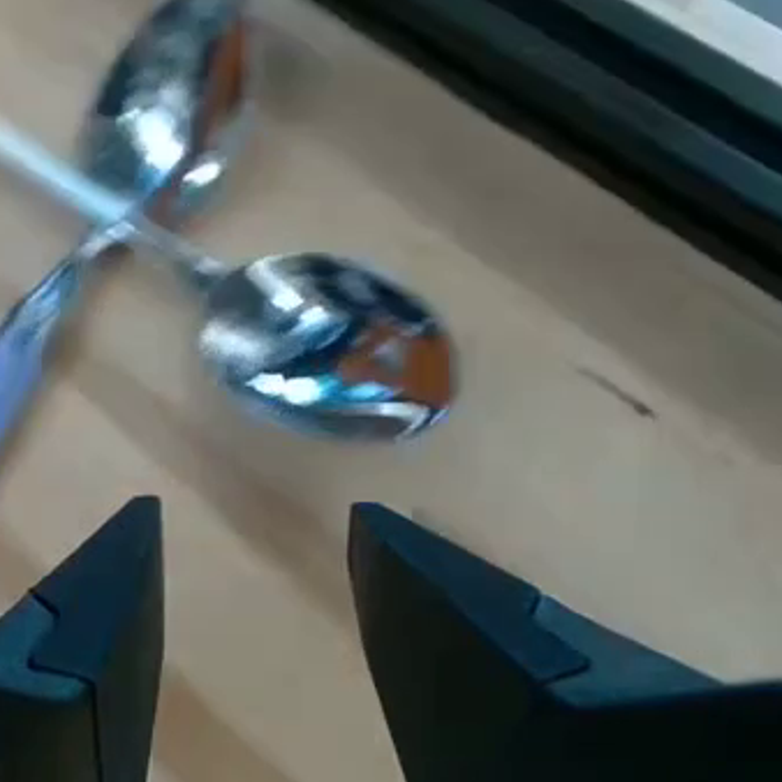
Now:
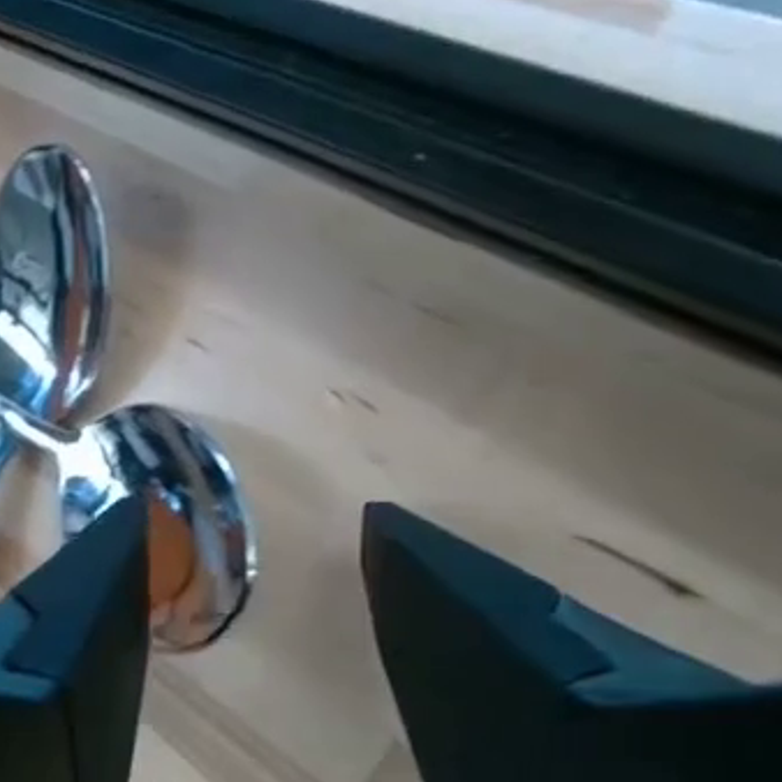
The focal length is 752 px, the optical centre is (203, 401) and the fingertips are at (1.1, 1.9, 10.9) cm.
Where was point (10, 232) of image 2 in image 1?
[157, 45]
